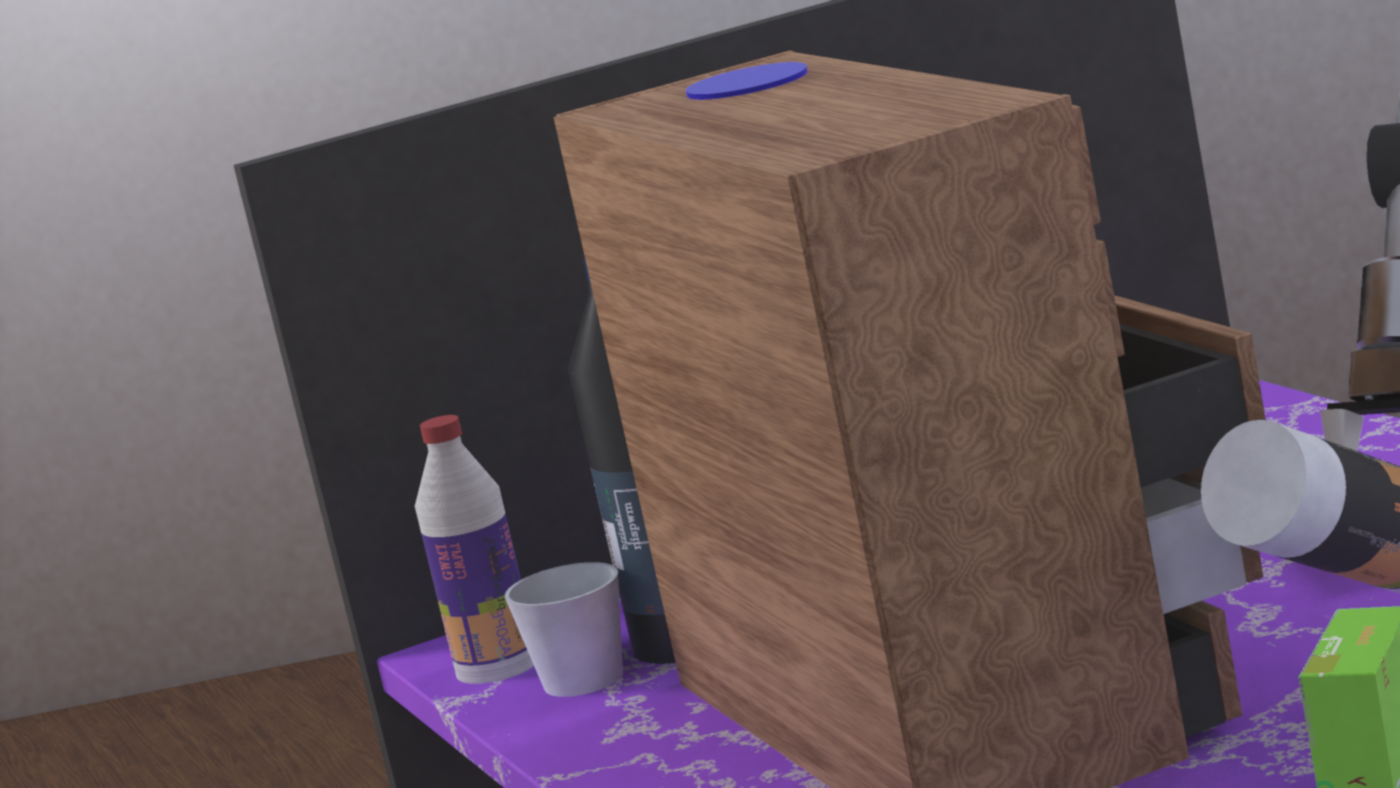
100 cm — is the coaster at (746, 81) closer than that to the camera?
no
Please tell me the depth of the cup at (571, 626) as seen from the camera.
roughly 228 cm
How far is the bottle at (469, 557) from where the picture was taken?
roughly 235 cm
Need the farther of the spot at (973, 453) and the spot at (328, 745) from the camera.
the spot at (328, 745)
